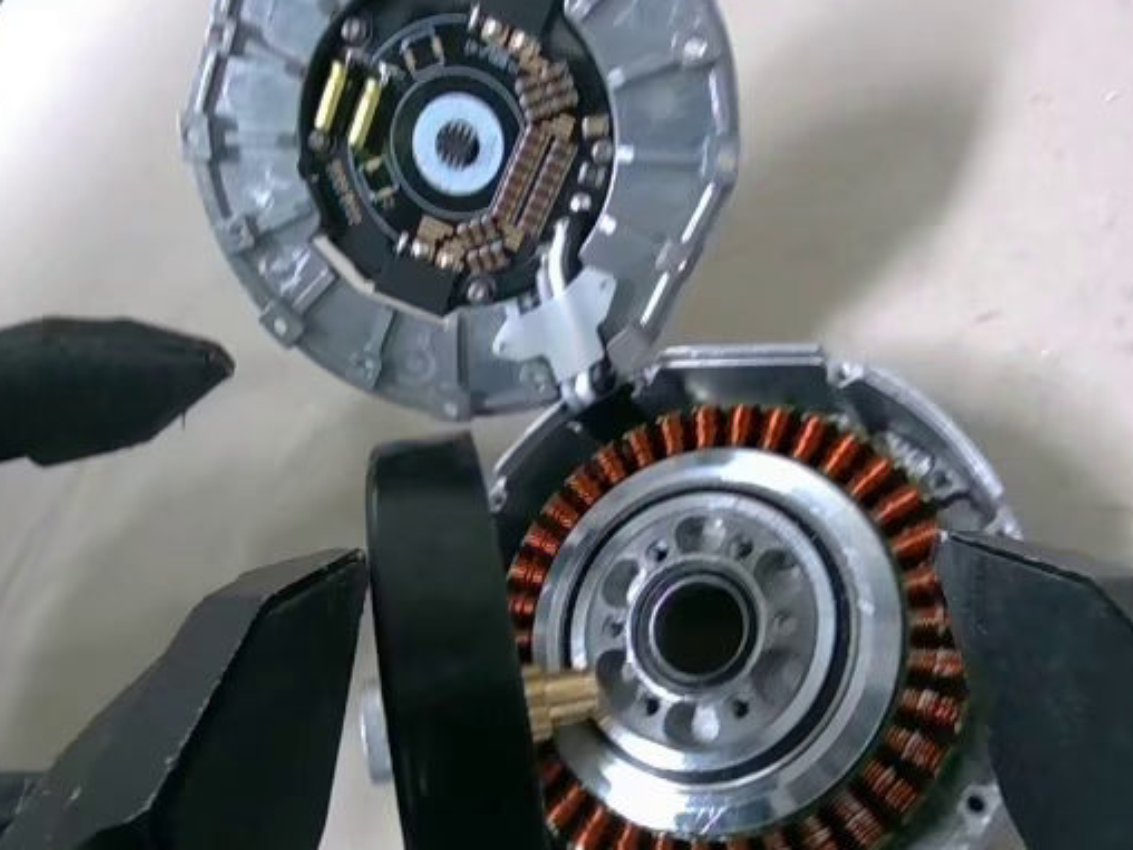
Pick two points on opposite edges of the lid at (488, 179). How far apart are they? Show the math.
Real span ~ 9.8 cm
Edges: (197, 179), (734, 179)
Span in the image = 734 - 197 = 537 px
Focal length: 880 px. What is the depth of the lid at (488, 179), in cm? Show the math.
Distance from the camera = focal length * real span / span in the image = 880 * 9.8 / 537 = 16.1 cm
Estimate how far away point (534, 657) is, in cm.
16.2
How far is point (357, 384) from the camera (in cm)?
17.2
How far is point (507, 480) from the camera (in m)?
0.172
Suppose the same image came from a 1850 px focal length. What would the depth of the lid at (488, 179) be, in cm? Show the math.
Distance from the camera = focal length * real span / span in the image = 1850 * 9.8 / 537 = 33.8 cm
